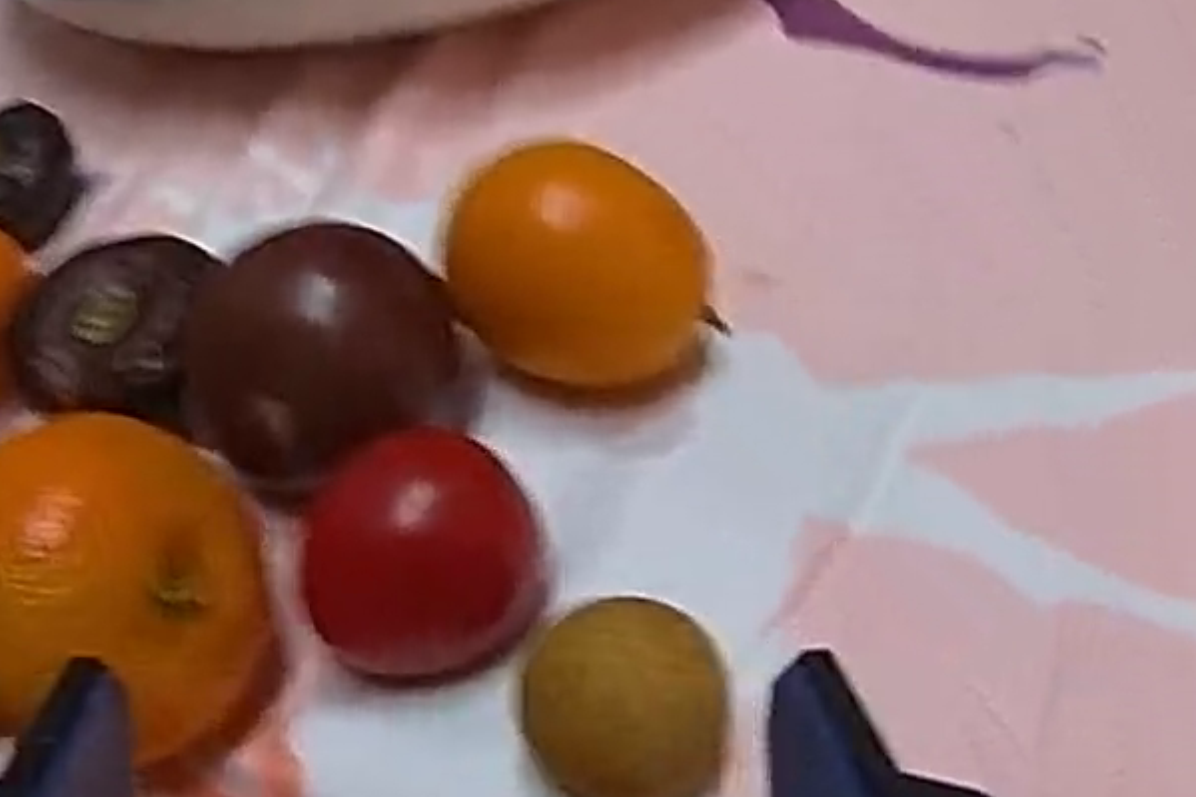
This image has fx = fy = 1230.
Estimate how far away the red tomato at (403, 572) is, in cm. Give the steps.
Actual size ≈ 3.1 cm
Opposite edges: (315, 632), (526, 491)
Size in pixels = √((526 - 315)² + (632 - 491)²) = 254 px
Depth = focal length × actual size / size in pixels = 1230 × 3.1 / 254 = 15.0 cm
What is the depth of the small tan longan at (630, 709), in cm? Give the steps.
Actual size ≈ 2.4 cm
Opposite edges: (518, 709), (729, 709)
Size in pixels = 729 - 518 = 211 px
Depth = focal length × actual size / size in pixels = 1230 × 2.4 / 211 = 14.0 cm
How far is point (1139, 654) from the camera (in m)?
0.13
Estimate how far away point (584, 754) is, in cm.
13.0
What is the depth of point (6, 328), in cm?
20.0
